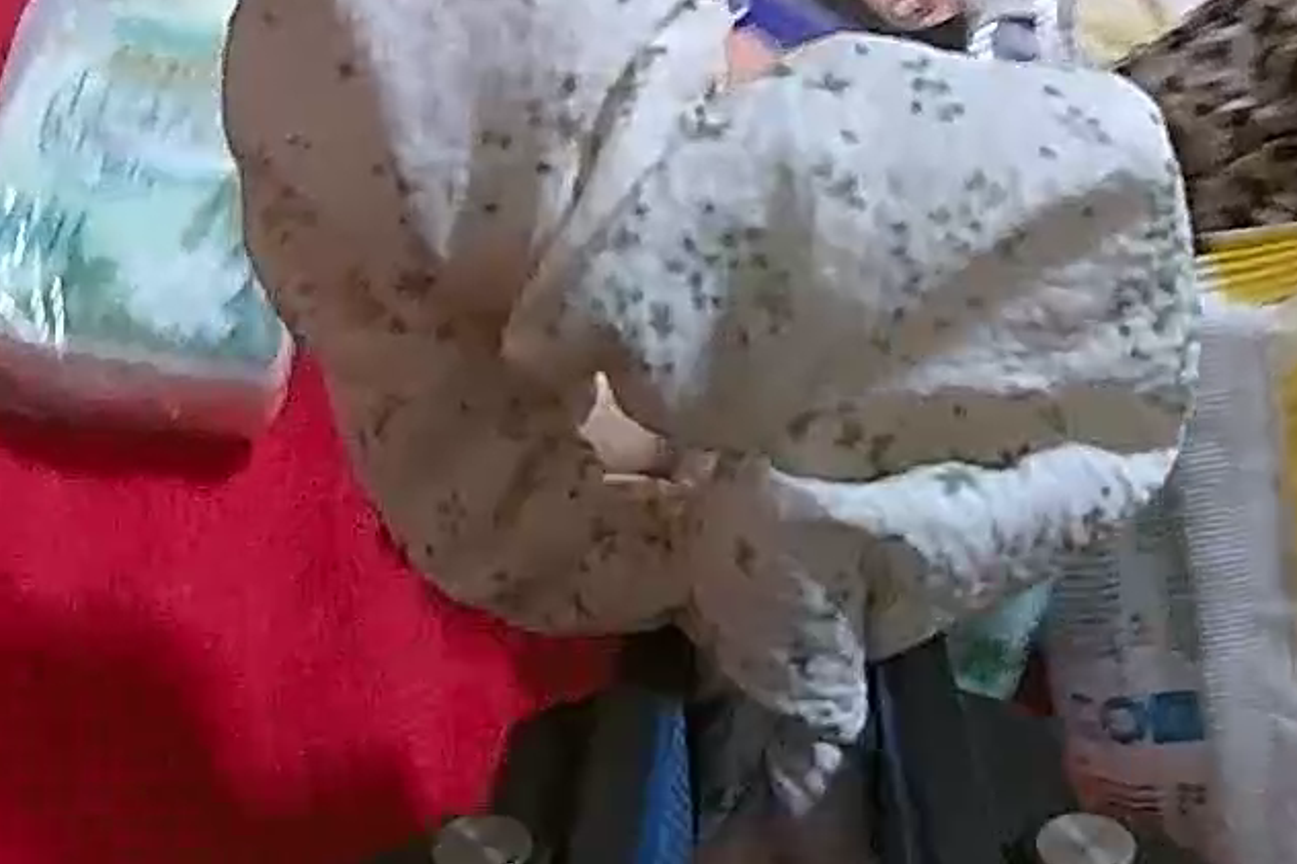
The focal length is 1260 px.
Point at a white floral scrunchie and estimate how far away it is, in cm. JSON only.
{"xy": [721, 263], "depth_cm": 8.5}
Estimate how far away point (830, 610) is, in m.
0.094
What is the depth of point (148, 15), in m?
0.179
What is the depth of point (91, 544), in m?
0.158
